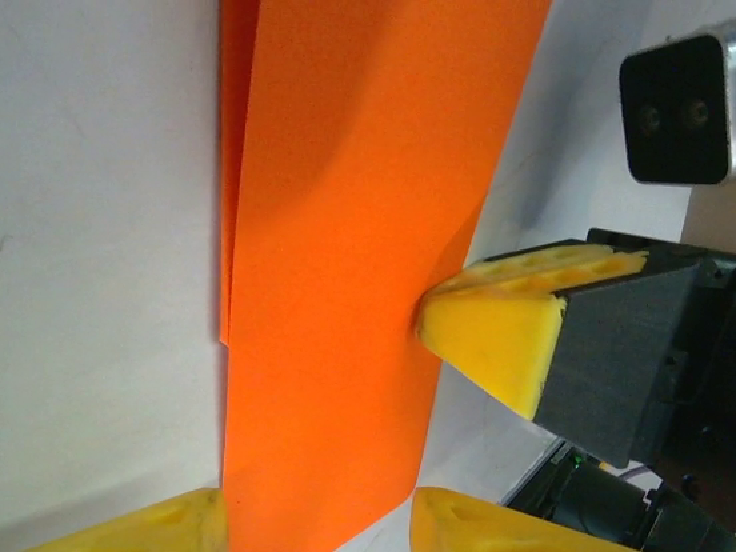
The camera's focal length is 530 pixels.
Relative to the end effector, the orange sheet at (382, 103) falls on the right.
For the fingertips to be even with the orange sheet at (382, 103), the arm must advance 0.053 meters.
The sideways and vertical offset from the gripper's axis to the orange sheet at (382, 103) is 0.014 meters to the right and 0.065 meters up.
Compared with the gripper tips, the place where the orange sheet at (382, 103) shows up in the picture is higher.
